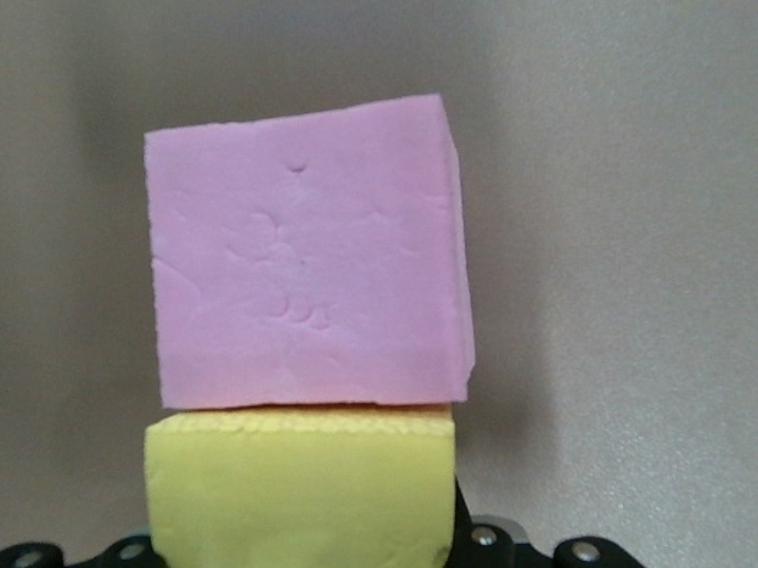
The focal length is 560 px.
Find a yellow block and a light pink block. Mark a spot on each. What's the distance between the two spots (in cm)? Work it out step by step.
Yellow block: pixel (297, 515), depth: about 9.8 cm
Light pink block: pixel (310, 286), depth: about 11.0 cm
Gap across the image: about 4.0 cm
Depth gap = 11.0 - 9.8 = 1.2 cm
Total distance = sqrt(gap across the image^2 + depth gap^2) = sqrt(4.0^2 + 1.2^2) = 4.2 cm
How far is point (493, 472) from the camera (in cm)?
16.0
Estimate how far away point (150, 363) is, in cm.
18.1
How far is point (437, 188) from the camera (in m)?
0.106
